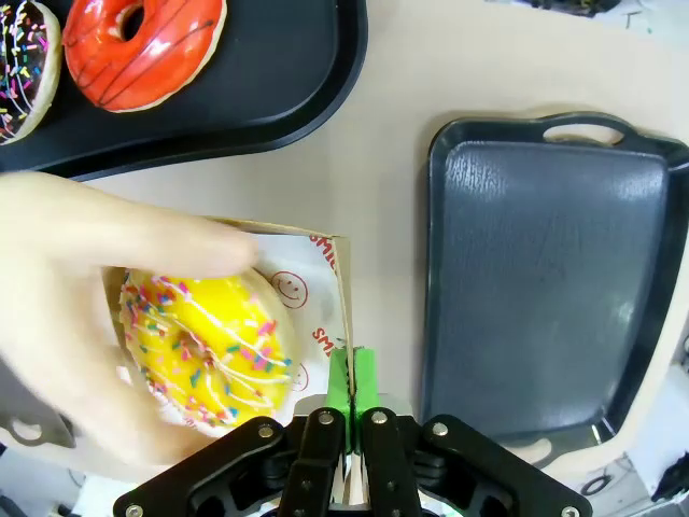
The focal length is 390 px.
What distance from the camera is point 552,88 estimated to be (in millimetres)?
276

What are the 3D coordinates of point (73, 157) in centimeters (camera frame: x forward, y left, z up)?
(30.2, 26.2, 10.6)

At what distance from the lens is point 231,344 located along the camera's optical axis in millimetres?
149

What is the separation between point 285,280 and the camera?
6.02 inches

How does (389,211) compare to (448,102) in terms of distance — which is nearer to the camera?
(448,102)

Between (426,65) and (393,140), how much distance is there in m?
0.068

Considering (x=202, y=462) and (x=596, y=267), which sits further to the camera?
(x=596, y=267)

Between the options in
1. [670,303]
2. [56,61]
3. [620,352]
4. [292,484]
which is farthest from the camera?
[620,352]

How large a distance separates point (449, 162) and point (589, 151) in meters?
0.135

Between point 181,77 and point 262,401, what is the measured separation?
226 mm

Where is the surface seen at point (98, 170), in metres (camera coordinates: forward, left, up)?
(0.302, 0.227, 0.089)

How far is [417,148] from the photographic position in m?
0.302

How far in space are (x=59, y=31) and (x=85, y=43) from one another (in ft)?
0.269

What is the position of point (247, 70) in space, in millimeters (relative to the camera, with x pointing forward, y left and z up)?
(276, 78, 156)

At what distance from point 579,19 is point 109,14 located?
385mm

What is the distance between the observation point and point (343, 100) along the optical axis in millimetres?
277

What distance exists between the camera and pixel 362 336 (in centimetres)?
37.2

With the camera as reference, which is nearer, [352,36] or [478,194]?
[352,36]

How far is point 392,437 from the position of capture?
0.092 m

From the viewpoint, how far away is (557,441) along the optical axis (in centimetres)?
42.3

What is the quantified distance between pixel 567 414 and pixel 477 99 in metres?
0.385

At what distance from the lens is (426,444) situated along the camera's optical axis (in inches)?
3.68

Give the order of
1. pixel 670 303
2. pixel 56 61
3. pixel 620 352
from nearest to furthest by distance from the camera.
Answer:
1. pixel 56 61
2. pixel 670 303
3. pixel 620 352
